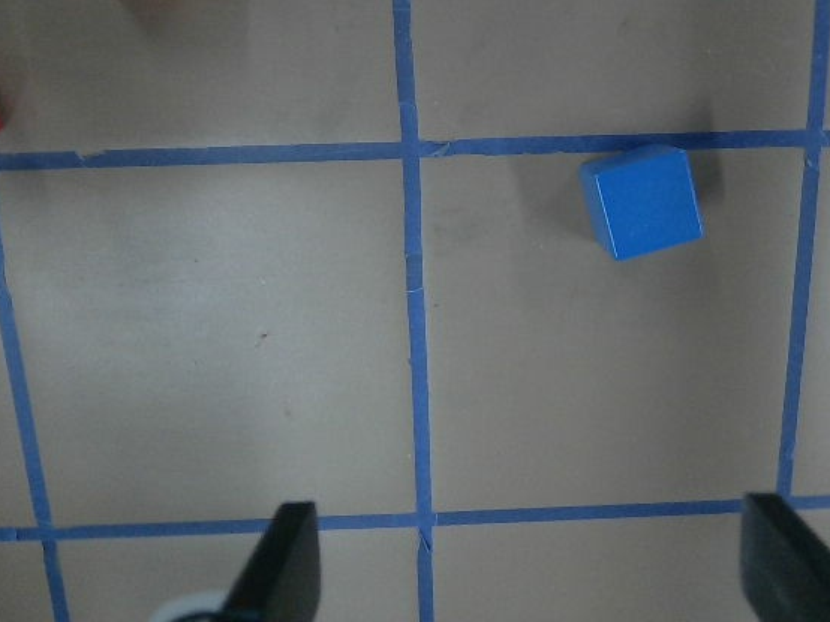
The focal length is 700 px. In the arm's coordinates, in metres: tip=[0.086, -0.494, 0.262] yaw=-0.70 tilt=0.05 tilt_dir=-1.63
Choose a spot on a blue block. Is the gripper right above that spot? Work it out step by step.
Blue block: pixel (638, 191)
Going straight down, the gripper lands at: (480, 290)
Offset right in the picture ≈ 0.082 m
Offset up in the picture ≈ 0.061 m
Picture right, in the arm's axes = (cos(yaw), sin(yaw)) = (cos(-0.70), sin(-0.70)) = (0.765, -0.644)
Picture up, in the arm's axes = (-sin(yaw), cos(yaw)) = (0.644, 0.765)
Move = offset right × picture right + offset up × picture up = 0.082 × (0.765, -0.644) + 0.061 × (0.644, 0.765) = (0.102, -0.006) m
Target = tip + move = (0.086, -0.494) + (0.102, -0.006) = (0.188, -0.500) m
Length of the move = √(0.102² + (-0.006)²) = 0.102 m
Lined up (within 0.02 m)? 0.102 ≥ 0.02, so no
